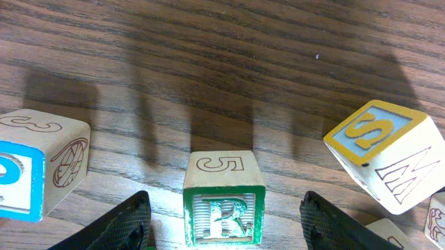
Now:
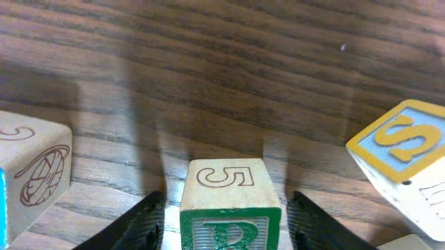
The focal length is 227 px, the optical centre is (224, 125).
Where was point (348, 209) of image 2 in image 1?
[328, 196]
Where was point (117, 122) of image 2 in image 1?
[128, 119]
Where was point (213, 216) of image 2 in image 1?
[210, 192]
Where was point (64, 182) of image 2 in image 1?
[82, 171]
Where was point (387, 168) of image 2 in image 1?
[352, 155]
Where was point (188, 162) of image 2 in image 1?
[189, 153]
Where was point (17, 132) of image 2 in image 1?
[48, 126]
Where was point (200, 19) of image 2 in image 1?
[199, 33]
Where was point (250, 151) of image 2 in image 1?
[242, 144]
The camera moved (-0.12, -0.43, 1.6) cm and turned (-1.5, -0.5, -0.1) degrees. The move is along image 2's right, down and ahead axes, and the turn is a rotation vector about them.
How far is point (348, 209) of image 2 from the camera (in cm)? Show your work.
Same point in image 1: (328, 196)
Lens distortion: small
Without the rotation = (328, 196) rotated by (1.5, 0.5, 0.1) degrees = (329, 190)
Disparity in x = 329 − 348 = -19 px
Pixels from centre = 329 − 224 = 105 px
Depth = (focal length × move right − pixels from centre × move ahead) / disparity = (227 × (-0.12) − 105 × 1.6) / (-19) = (-27.24 − 168) / (-19) = -195.24 / (-19) = 10.3 cm
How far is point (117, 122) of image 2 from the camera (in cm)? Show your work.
Same point in image 1: (128, 119)
Lens distortion: small
Without the rotation = (128, 119) rotated by (1.5, 0.5, 0.1) degrees = (130, 113)
Disparity in x = 130 − 117 = 13 px
Pixels from centre = 130 − 224 = -94 px
Depth = (focal length × move right − pixels from centre × move ahead) / disparity = (227 × (-0.12) − (-94) × 1.6) / 13 = (-27.24 − (-150.4)) / 13 = 123.16 / 13 = 9.5 cm
